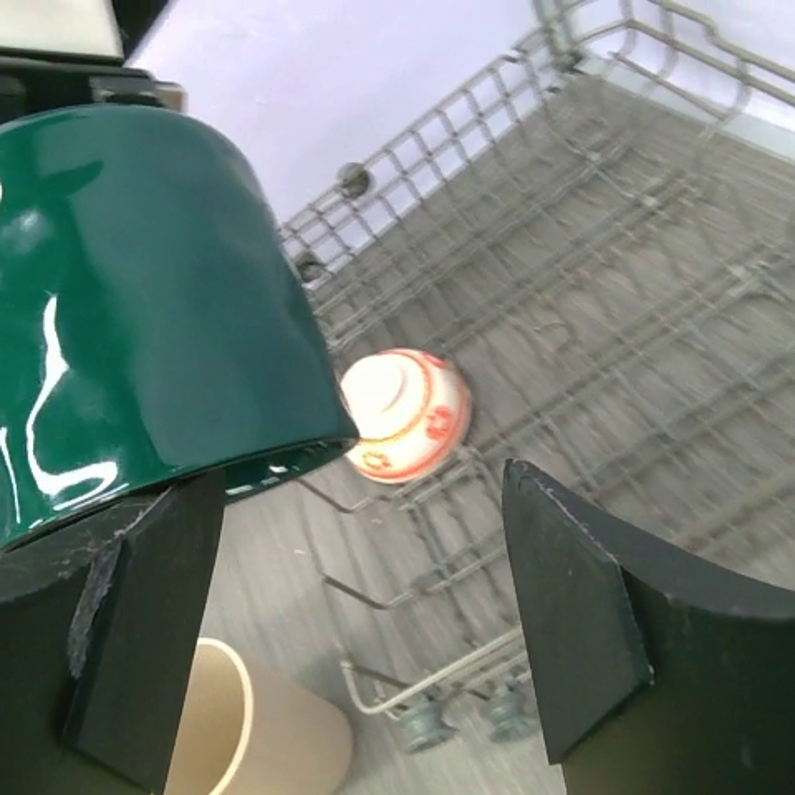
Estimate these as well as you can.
### Along the camera axes (x right, y down, z forward), how far is the beige cup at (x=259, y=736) from the camera in each direction? Give signed values in inches.
[-2.2, 6.8, 12.9]

### From the gripper camera's point of view, where exactly is the dark green mug? Please answer with x, y, z in inches using the axes x right, y down, z forward.
[-1.7, -0.4, 4.7]

